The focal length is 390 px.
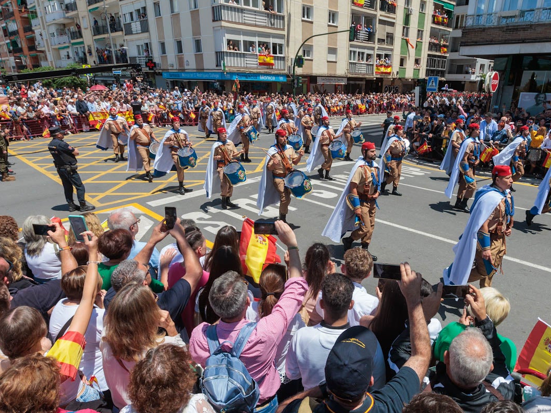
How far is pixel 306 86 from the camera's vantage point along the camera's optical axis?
3716cm

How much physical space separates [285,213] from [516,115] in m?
15.6

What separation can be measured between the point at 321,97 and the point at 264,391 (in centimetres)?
2995

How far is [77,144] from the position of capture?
19566 mm

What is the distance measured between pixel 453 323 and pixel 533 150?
41.0 feet

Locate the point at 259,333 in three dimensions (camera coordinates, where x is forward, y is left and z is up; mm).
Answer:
(2550, 95, -835)

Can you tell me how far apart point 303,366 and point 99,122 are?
80.5ft

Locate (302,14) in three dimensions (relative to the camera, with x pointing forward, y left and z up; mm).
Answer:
(35173, -2555, 16725)

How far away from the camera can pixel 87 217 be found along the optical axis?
5.13 metres

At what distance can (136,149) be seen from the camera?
1259cm

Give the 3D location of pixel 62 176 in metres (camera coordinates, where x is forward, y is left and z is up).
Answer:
(9.46, 4.62, 0.63)

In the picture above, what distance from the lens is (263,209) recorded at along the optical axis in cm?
878

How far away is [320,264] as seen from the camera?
3.26 metres

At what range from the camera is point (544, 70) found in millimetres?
18204

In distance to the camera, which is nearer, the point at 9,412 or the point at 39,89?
the point at 9,412

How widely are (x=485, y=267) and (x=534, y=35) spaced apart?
691 inches

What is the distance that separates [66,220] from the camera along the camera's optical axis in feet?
27.3

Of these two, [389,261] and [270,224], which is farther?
[389,261]

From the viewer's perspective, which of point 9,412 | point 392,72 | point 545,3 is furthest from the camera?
point 392,72

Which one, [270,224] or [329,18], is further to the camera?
[329,18]

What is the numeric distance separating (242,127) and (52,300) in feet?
36.5

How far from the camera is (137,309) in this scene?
2.51 m

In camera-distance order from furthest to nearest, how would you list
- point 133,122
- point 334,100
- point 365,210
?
point 334,100 → point 133,122 → point 365,210
